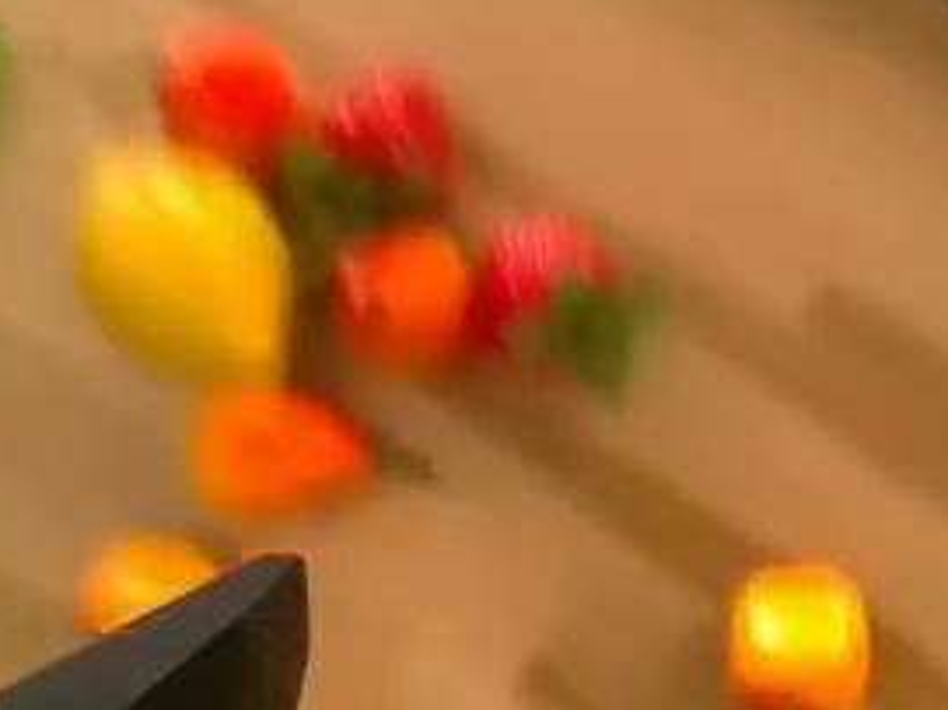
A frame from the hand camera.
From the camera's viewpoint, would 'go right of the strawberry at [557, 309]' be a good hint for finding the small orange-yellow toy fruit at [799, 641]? Yes.
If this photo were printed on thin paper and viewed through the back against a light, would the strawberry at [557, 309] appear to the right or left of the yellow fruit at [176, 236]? Left.
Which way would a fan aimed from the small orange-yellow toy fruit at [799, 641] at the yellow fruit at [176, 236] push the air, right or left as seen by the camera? Left.
